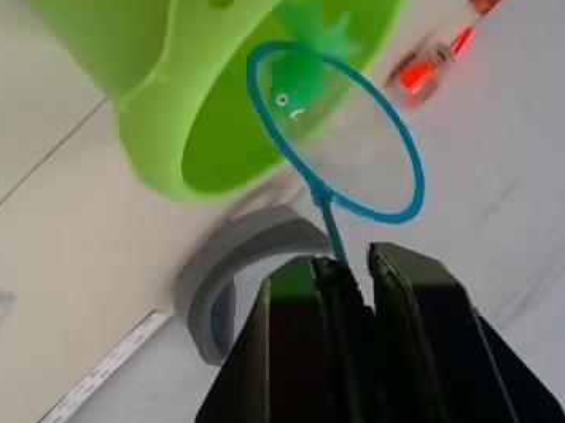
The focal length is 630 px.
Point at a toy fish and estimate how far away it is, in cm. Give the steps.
Pixel: (298, 72)
Opposite edges: (308, 107), (320, 3)
Size in the image = √((320 - 308)² + (107 - 3)²) = 105 px
Physical size ≈ 3.2 cm
Distance = focal length × physical size / size in the image = 630 × 3.2 / 105 = 19.2 cm
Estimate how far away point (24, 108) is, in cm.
22.8
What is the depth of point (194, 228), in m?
0.461
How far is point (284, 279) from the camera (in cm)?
7.8
